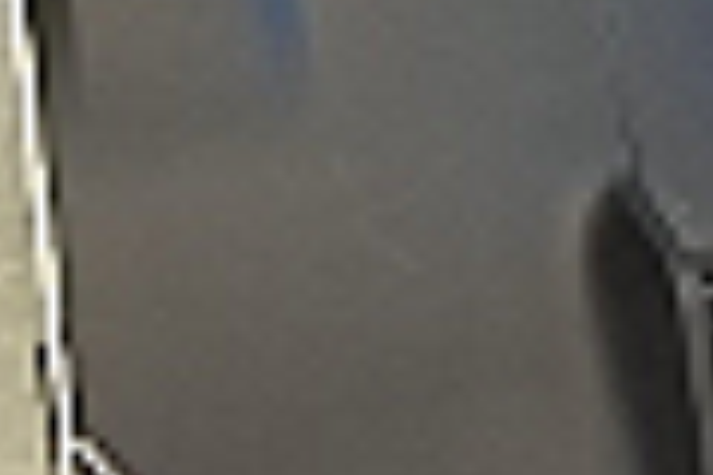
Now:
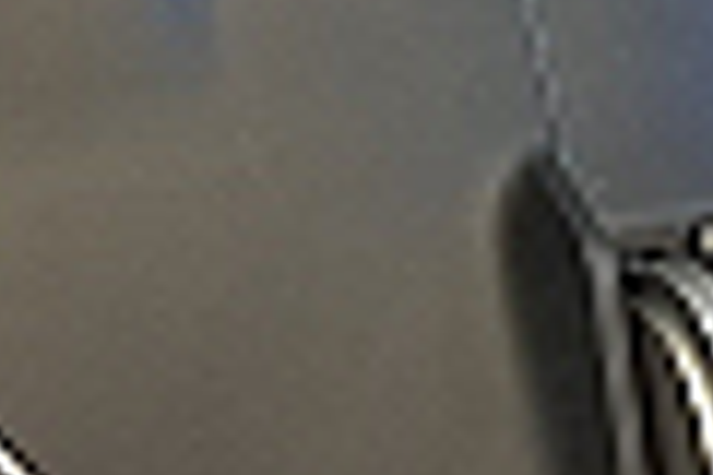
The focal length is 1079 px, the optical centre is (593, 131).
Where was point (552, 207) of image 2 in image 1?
[635, 231]
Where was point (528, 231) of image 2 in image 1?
[612, 255]
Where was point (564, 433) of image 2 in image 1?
[650, 454]
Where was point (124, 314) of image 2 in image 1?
[225, 334]
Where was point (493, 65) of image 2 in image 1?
[576, 91]
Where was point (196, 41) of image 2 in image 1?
[291, 69]
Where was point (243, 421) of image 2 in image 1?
[338, 440]
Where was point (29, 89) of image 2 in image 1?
[135, 115]
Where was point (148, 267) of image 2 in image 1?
[247, 288]
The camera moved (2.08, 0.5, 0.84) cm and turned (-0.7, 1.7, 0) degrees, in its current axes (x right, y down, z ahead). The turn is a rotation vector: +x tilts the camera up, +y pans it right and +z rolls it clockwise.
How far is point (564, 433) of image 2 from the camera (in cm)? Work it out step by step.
Same point in image 1: (650, 454)
Lens distortion: small
Corrected for the turn = (650, 454) rotated by (0.7, -1.7, 0) degrees = (618, 439)
Disparity in x = 618 - 564 = 54 px
Pixels from centre = 618 - 593 = 25 px
Depth = (focal length * move right - pixels from centre * move ahead) / disparity = (1079 * 2.08 - 25 * 0.84) / 54 = (2244.32 - 21) / 54 = 2223.32 / 54 = 41.2 cm
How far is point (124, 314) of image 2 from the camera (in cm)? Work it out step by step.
Same point in image 1: (225, 334)
Lens distortion: small
Corrected for the turn = (225, 334) rotated by (0.7, -1.7, 0) degrees = (190, 322)
Disparity in x = 190 - 124 = 66 px
Pixels from centre = 190 - 593 = -403 px
Depth = (focal length * move right - pixels from centre * move ahead) / disparity = (1079 * 2.08 - (-403) * 0.84) / 66 = (2244.32 - (-338.52)) / 66 = 2582.84 / 66 = 39.1 cm
